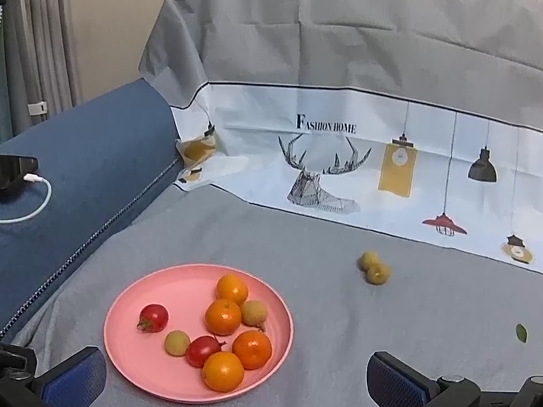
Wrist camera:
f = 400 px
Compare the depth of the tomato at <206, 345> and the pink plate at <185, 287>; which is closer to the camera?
Closer: the tomato
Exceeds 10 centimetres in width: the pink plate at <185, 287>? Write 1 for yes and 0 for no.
1
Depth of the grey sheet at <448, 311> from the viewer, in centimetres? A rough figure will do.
I'd estimate 45 centimetres.
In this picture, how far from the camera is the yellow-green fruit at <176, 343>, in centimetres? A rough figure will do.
39 centimetres, roughly.
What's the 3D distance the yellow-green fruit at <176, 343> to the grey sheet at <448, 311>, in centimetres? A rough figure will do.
Estimated: 33 centimetres.
